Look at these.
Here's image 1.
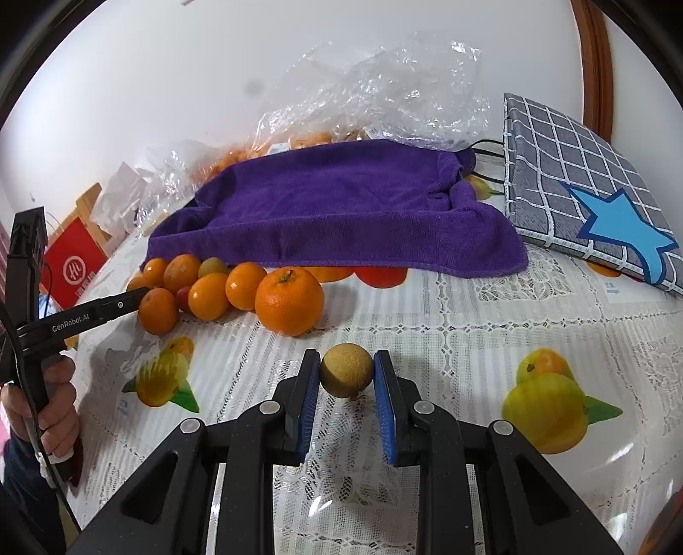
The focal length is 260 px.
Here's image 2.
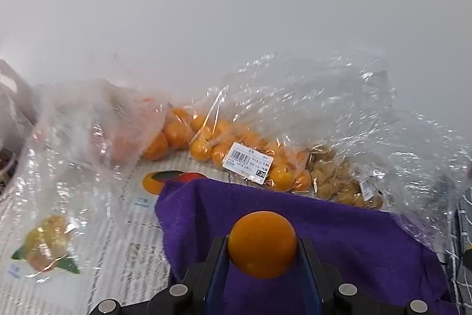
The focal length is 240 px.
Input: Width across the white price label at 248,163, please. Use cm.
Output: 3.9
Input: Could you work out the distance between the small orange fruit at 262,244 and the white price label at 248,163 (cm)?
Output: 20.7
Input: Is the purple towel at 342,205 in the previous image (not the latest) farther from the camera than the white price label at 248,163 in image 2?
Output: nope
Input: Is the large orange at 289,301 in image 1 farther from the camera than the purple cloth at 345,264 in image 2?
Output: nope
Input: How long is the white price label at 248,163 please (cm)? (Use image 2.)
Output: 5.8
